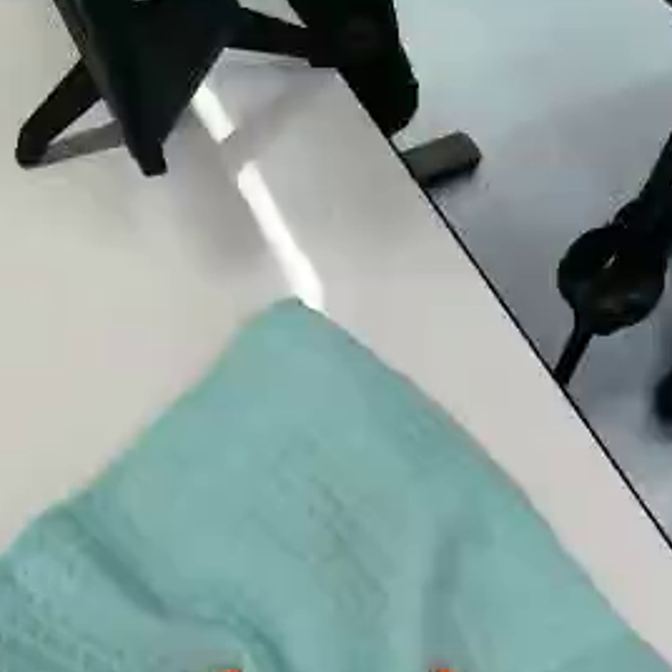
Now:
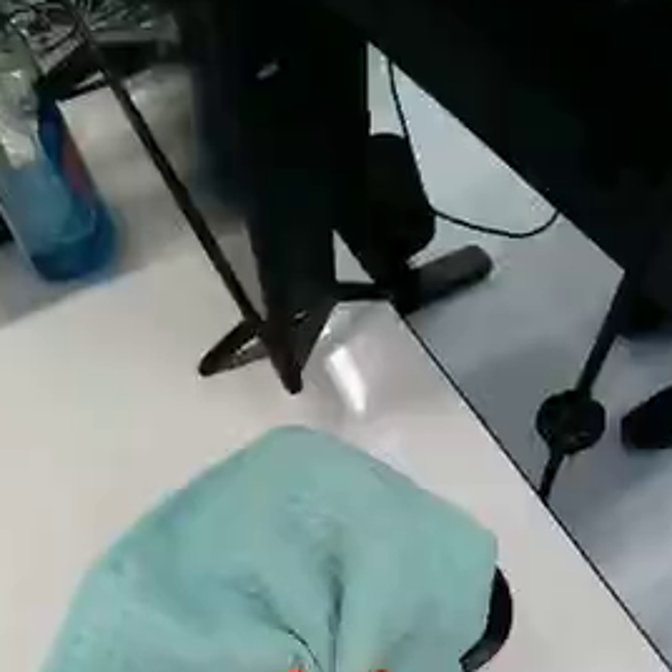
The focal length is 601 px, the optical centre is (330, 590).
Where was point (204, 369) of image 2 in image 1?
[25, 154]
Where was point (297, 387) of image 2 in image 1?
[156, 164]
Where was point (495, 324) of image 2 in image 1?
[480, 230]
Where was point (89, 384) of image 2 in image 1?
out of view
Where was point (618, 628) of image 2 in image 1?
out of view
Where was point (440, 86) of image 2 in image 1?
out of view
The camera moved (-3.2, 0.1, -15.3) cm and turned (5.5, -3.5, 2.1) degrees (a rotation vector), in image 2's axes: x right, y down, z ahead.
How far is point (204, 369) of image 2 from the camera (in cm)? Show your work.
In image 1: (25, 154)
Lens distortion: small
Corrected for the turn = (25, 154) rotated by (-5.5, 3.5, -2.1) degrees = (73, 257)
Shift in x = 73 − 204 = -131 px
Pixels from centre = 73 − 330 = -257 px
Depth = (focal length × move right − pixels from centre × move ahead) ÷ shift = (601 × (-3.2) − (-257) × (-15.3)) ÷ (-131) = (-1923.2 − 3932.1) ÷ (-131) = -5855.3 ÷ (-131) = 44.7 cm
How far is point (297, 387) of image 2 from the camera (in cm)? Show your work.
In image 1: (156, 164)
Lens distortion: small
Corrected for the turn = (156, 164) rotated by (-5.5, 3.5, -2.1) degrees = (191, 256)
Shift in y = 256 − 387 = -131 px
Pixels from centre = 256 − 590 = -334 px
Depth = (focal length × move down − pixels from centre × move ahead) ÷ shift = (601 × 0.1 − (-334) × (-15.3)) ÷ (-131) = (60.1 − 5110.2) ÷ (-131) = -5050.1 ÷ (-131) = 38.6 cm
